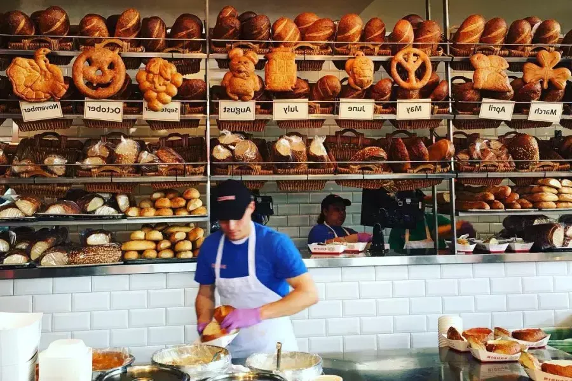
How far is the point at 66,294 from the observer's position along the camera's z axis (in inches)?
138

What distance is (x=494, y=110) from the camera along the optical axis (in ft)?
12.7

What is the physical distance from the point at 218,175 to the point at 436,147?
1580 mm

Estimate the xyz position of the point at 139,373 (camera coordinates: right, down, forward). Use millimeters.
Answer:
(-499, 622, 1840)

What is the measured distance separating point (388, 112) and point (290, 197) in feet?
4.97

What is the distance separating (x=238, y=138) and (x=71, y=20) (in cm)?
204

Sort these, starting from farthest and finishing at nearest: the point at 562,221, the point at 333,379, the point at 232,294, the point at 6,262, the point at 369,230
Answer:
the point at 369,230 → the point at 562,221 → the point at 6,262 → the point at 232,294 → the point at 333,379

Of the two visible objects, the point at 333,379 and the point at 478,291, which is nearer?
the point at 333,379

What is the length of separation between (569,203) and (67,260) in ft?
11.6

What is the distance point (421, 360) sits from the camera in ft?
7.90

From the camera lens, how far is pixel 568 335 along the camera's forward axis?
12.5 feet

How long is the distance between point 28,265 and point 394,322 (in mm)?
2474

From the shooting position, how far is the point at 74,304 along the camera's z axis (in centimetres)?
351

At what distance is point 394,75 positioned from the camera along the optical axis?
3.81 meters

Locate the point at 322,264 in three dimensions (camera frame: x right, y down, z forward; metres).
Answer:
(0.25, 0.50, 3.67)

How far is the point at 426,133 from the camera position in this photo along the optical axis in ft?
16.6

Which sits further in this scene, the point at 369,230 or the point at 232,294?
the point at 369,230

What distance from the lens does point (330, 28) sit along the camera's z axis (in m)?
3.84

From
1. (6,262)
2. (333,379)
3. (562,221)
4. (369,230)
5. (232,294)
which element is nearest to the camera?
(333,379)

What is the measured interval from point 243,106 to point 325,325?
1.61 meters

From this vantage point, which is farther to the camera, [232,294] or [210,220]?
[210,220]

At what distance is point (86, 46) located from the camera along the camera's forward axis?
3689mm

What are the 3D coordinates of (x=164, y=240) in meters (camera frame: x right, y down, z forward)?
(-0.84, 0.34, 3.71)
